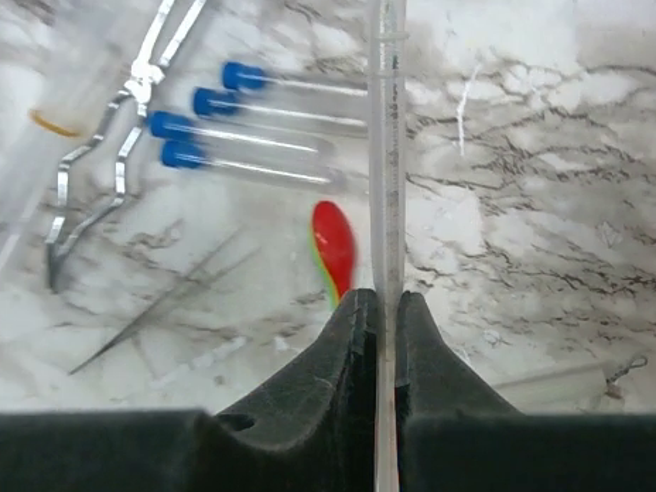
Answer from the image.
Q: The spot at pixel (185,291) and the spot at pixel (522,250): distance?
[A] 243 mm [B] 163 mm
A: B
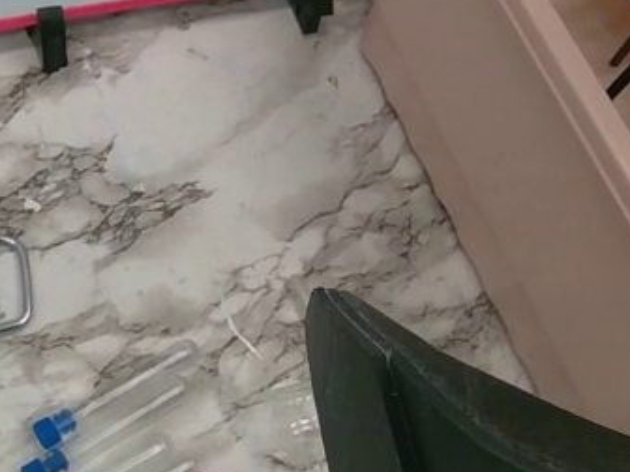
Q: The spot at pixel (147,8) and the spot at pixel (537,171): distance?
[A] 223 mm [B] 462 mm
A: A
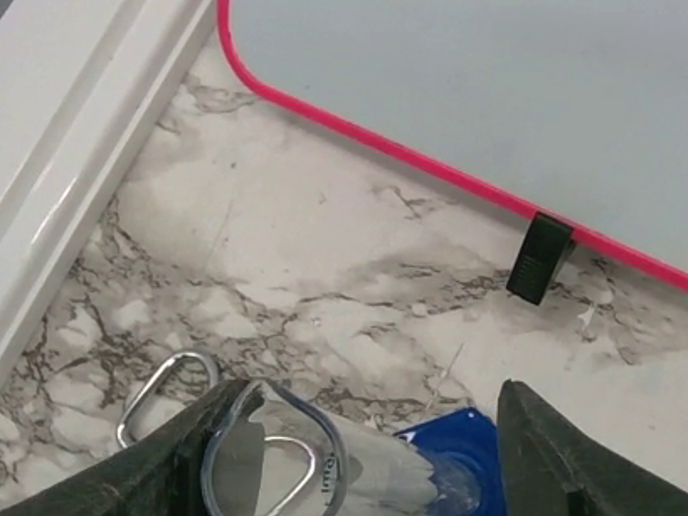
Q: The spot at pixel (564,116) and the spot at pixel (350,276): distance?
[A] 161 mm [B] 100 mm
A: B
